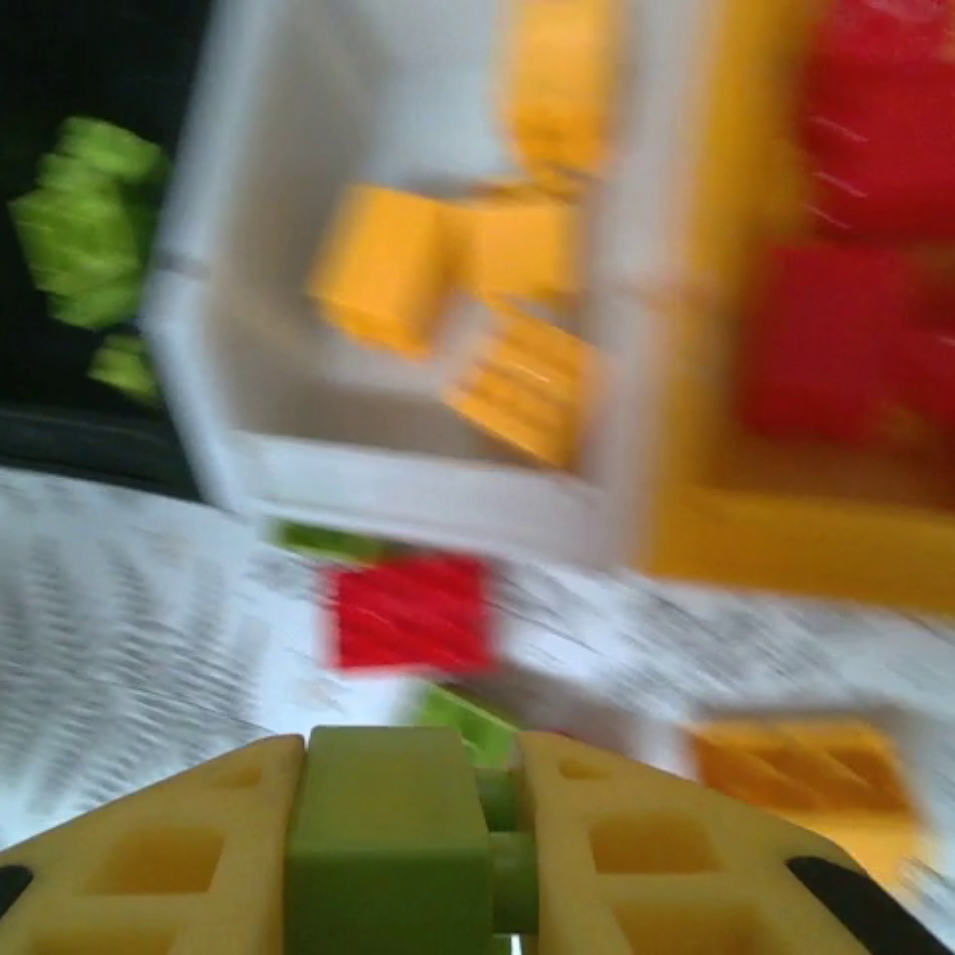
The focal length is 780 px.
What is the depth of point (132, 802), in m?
0.074
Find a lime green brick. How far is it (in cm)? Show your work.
Position in the image: (386, 870)
Endpoints: (289, 841), (488, 841)
Size in the image = 488 - 289 = 199 px
Real size ≈ 1.8 cm
Depth = focal length * real size / size in the image = 780 * 1.8 / 199 = 7.1 cm
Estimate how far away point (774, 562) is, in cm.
17.8
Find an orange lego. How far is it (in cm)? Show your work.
Position in the image: (386, 259)
Endpoints: (362, 343), (407, 194)
Size in the image = sqrt((407 - 362)^2 + (343 - 194)^2) = 156 px
Real size ≈ 4.6 cm
Depth = focal length * real size / size in the image = 780 * 4.6 / 156 = 23.0 cm
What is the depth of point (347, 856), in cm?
7.1
